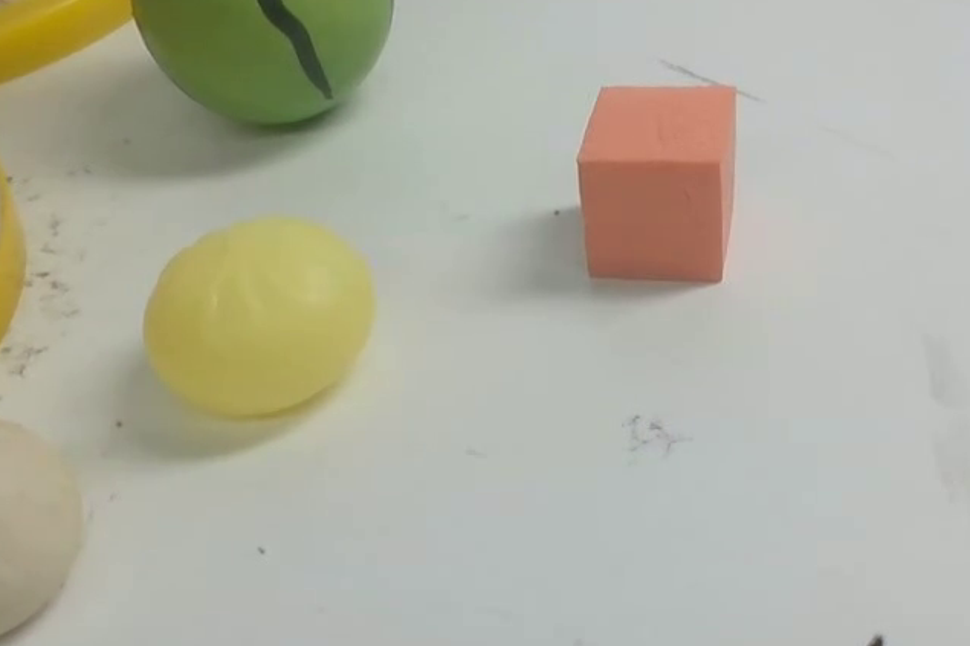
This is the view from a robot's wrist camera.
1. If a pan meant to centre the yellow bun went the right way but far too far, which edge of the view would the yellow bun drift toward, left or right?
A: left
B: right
B
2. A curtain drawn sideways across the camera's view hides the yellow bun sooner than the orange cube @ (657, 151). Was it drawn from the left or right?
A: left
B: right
A
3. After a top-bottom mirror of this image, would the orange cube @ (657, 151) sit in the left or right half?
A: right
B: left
A
